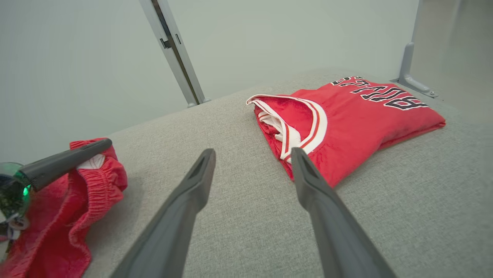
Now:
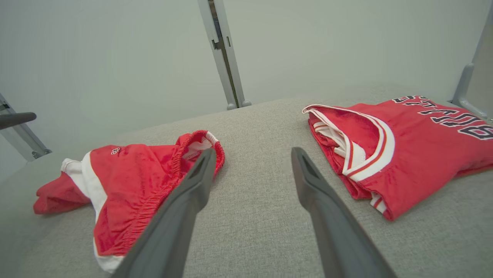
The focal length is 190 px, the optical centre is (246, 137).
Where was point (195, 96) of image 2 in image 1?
[151, 99]
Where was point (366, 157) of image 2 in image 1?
[301, 140]
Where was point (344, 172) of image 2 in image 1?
[282, 156]
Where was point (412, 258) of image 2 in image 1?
hidden
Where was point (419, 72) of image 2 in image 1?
[365, 55]
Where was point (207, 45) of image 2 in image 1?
[156, 44]
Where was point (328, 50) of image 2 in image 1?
[280, 41]
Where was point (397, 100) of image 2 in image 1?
[335, 82]
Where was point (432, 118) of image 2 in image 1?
[362, 95]
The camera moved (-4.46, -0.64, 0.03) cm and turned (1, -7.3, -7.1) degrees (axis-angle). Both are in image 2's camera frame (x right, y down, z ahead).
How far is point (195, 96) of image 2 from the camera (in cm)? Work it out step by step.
In image 1: (151, 99)
Lens distortion: small
With the camera's turn undone = (151, 99) rotated by (-1, 7.3, 7.1) degrees = (185, 95)
Shift in x = 185 − 195 = -10 px
Pixels from centre = 185 − 246 = -61 px
Depth = (focal length × move right − pixels from centre × move ahead) ÷ shift = (190 × (-4.46) − (-61) × 0.03) ÷ (-10) = (-847.4 − (-1.83)) ÷ (-10) = -845.57 ÷ (-10) = 84.6 cm
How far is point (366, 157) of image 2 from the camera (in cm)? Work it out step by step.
In image 1: (301, 140)
Lens distortion: small
With the camera's turn undone = (301, 140) rotated by (-1, 7.3, 7.1) degrees = (327, 152)
Shift in x = 327 − 366 = -39 px
Pixels from centre = 327 − 246 = 81 px
Depth = (focal length × move right − pixels from centre × move ahead) ÷ shift = (190 × (-4.46) − 81 × 0.03) ÷ (-39) = (-847.4 − 2.43) ÷ (-39) = -849.83 ÷ (-39) = 21.8 cm
